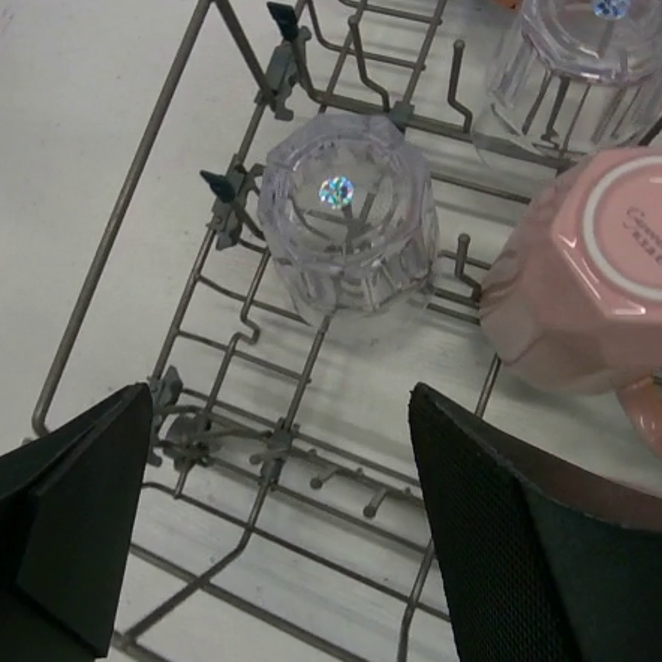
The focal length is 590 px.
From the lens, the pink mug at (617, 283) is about 6.9 inches away.
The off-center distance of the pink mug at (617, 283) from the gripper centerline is 4.0 inches right.
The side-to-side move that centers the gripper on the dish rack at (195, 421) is 1.8 inches left.
